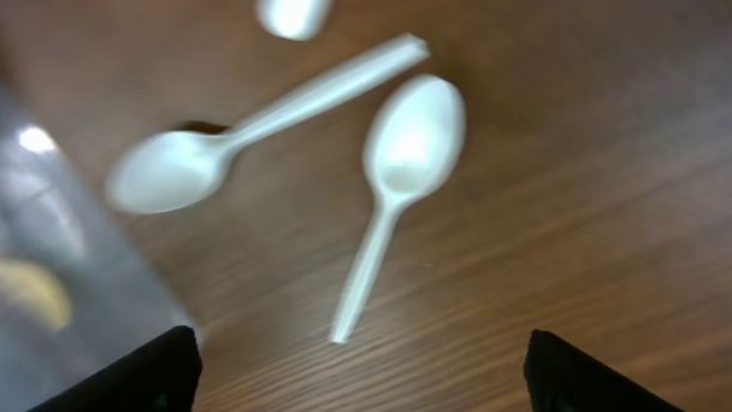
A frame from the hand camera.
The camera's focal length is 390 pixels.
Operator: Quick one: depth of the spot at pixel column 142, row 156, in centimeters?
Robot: ~20 centimeters.
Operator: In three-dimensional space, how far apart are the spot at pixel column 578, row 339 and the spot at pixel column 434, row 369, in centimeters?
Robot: ~9 centimeters.
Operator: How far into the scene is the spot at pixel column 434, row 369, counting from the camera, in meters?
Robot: ~0.25 meters.
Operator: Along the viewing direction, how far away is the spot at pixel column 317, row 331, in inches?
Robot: ~10 inches.
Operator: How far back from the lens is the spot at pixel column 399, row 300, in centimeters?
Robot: ~23 centimeters.
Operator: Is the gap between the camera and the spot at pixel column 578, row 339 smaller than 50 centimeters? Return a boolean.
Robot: True
